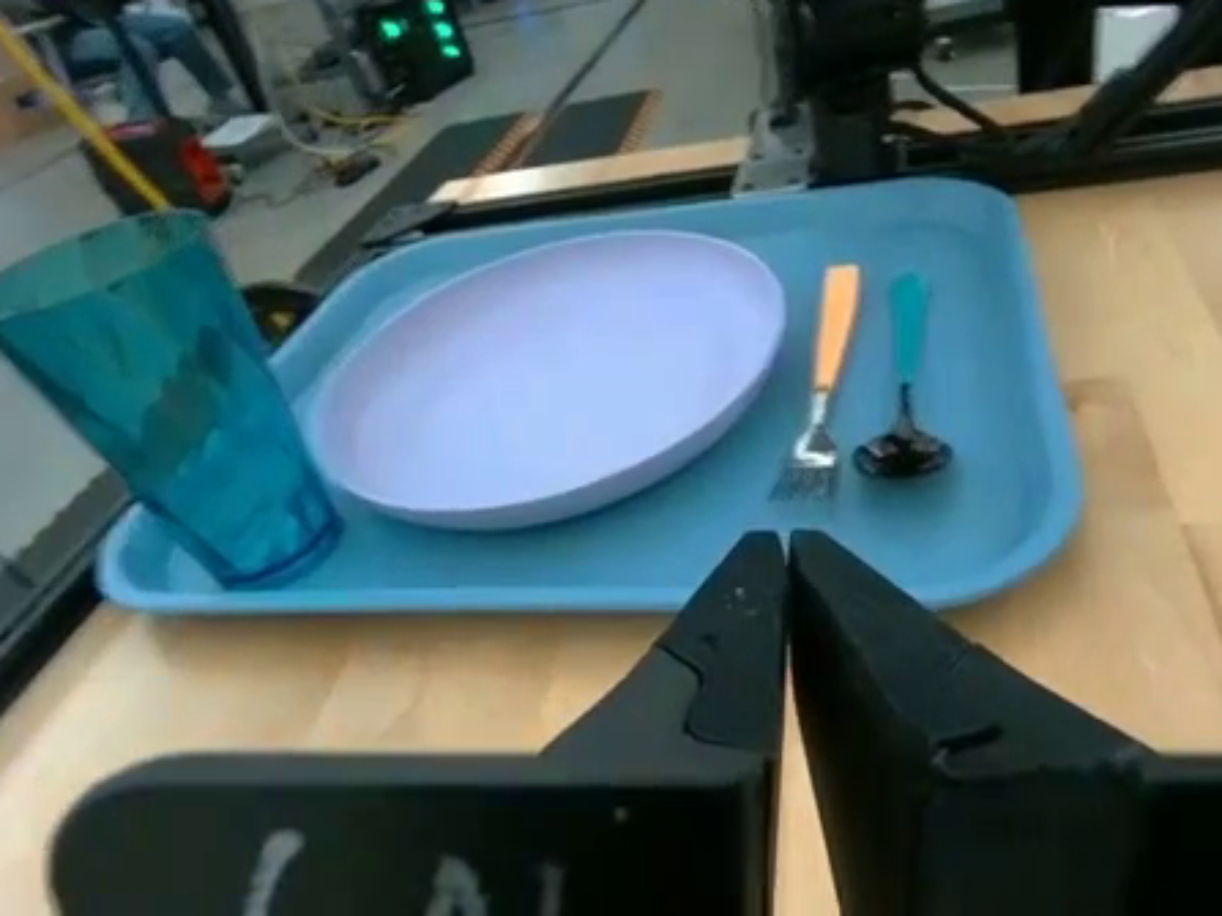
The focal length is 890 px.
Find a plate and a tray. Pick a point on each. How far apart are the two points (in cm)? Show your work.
Plate: at (572, 367), depth ≈ 49.0 cm
Tray: at (955, 531), depth ≈ 34.4 cm
Offset in the image plane ≈ 18.6 cm
Depth offset = 49.0 − 34.4 = 14.6 cm
Total distance = √(offset in the image plane² + depth offset²) = √(18.6² + 14.6²) = 23.6 cm
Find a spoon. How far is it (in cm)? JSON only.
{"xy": [906, 452], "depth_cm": 37.1}
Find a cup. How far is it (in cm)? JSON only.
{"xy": [110, 315], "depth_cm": 32.3}
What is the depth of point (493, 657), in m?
0.345
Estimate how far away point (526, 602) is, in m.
0.338
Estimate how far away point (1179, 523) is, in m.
0.326
